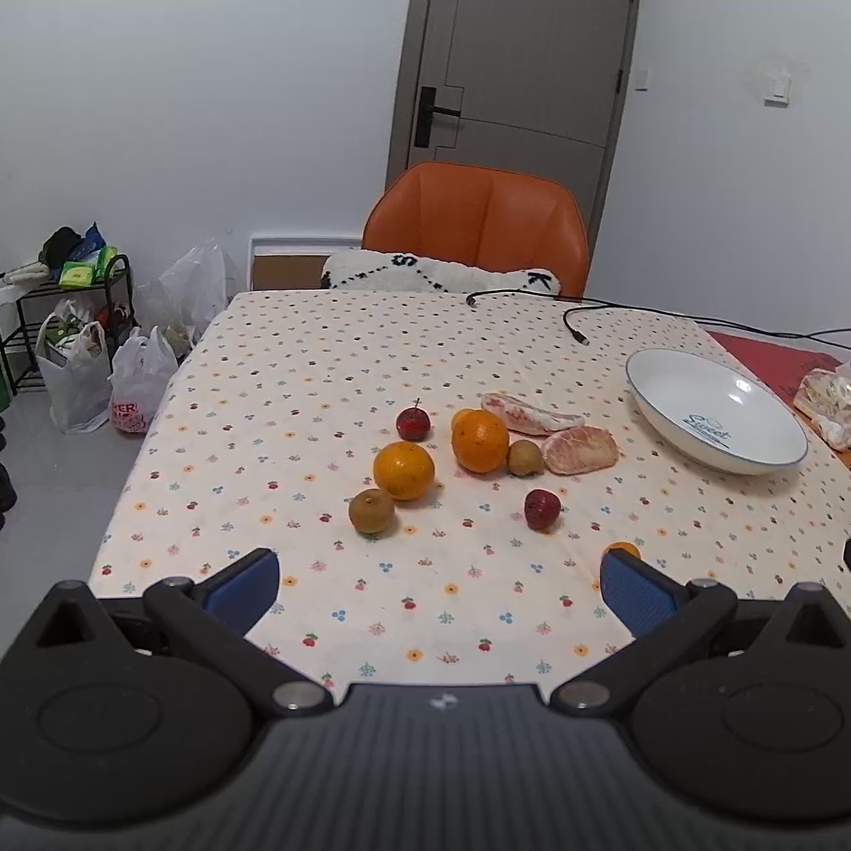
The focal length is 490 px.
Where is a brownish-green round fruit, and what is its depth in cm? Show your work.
Location: (372, 509)
Edges: (349, 518), (393, 504)
Apparent span = √((393 − 349)² + (518 − 504)²) = 46 px
True span ≈ 2.7 cm
Distance from the camera = focal length × true span ÷ apparent span = 490 × 2.7 ÷ 46 = 28.8 cm
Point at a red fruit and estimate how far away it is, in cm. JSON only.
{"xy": [539, 506], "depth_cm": 30.0}
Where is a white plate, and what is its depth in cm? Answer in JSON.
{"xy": [707, 409], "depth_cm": 46.8}
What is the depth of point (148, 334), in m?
1.452
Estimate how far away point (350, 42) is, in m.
1.245
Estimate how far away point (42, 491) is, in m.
1.153
